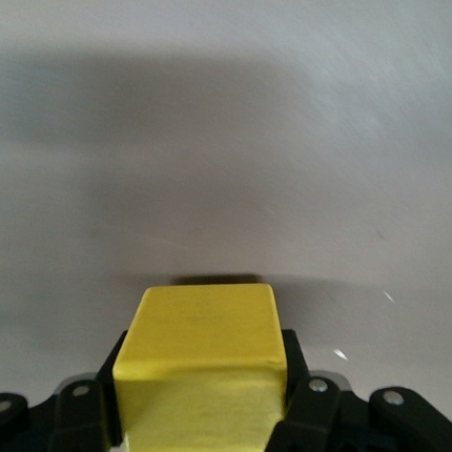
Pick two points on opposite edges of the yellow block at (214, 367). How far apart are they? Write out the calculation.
Actual size ≈ 4.8 cm
Endpoints: (114, 367), (286, 367)
Apparent size = 286 - 114 = 172 px
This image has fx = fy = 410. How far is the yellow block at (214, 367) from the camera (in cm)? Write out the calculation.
Distance = focal length * actual size / apparent size = 410 * 4.8 / 172 = 11.4 cm
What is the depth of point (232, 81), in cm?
14.6
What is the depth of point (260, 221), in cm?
16.0
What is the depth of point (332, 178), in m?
0.15
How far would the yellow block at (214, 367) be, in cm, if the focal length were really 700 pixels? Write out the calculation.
Distance = focal length * actual size / apparent size = 700 * 4.8 / 172 = 19.5 cm
